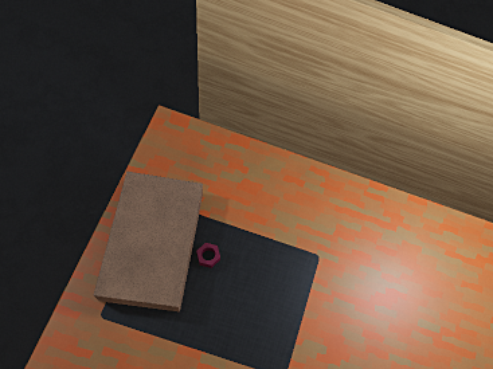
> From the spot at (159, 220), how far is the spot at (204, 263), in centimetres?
11.1
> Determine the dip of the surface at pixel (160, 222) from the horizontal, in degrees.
0
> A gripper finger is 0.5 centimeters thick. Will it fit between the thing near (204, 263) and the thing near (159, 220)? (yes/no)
Yes
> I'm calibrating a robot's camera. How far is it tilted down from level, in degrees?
66
